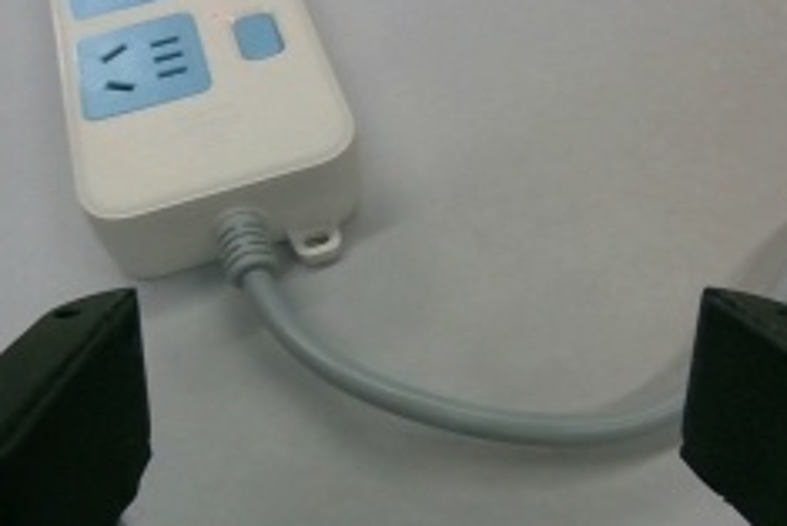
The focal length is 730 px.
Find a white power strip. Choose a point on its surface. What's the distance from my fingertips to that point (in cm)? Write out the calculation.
Where the fingertips would meet: pixel (424, 326), depth ≈ 11.4 cm
White power strip: pixel (205, 105), depth ≈ 18.8 cm
Ahead = object depth − fingertip depth = 18.8 − 11.4 = 7.4 cm
Right of the fingertips ≈ -5.0 cm
Down from the fingertips ≈ -5.2 cm
Distance = √(ahead² + right² + down²) = √(7.4² + (-5.0)² + (-5.2)²) = 10.3 cm
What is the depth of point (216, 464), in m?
0.169
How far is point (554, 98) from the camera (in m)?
0.223
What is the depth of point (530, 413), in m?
0.173
